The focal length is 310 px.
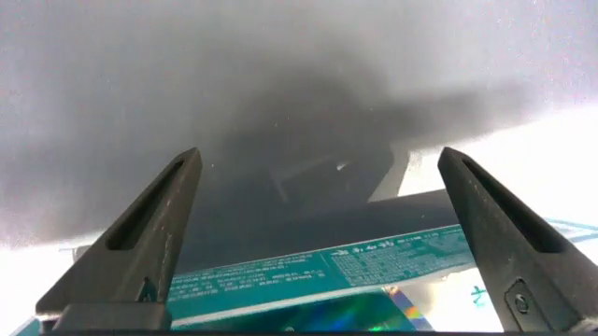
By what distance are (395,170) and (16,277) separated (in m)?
0.18

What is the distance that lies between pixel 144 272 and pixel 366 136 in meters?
0.11

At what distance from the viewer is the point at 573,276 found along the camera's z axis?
7.1 cm

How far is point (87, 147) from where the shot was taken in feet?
0.43

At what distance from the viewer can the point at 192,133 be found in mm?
138

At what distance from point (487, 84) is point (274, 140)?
0.11 m

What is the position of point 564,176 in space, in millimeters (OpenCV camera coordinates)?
(141, 3, 166)

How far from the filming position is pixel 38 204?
0.13 metres

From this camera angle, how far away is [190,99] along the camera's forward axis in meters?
0.14

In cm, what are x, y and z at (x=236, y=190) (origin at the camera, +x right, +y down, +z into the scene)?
(-3.0, 0.9, 14.1)

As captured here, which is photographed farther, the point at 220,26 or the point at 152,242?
the point at 220,26

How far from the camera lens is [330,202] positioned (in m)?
0.15

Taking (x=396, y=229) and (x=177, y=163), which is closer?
(x=177, y=163)

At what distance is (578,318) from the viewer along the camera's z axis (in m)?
0.06

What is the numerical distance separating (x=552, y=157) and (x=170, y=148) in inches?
7.68

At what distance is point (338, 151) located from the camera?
14.7 centimetres

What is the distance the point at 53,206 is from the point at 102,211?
0.02 metres

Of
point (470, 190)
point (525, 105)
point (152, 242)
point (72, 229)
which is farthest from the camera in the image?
point (525, 105)

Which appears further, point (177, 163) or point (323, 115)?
point (323, 115)

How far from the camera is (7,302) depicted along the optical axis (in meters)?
0.13

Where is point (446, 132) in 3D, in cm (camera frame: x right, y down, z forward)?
(7.3, -2.0, 15.5)

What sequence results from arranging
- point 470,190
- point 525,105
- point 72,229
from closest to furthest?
1. point 470,190
2. point 72,229
3. point 525,105

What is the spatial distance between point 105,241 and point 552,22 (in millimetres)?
225
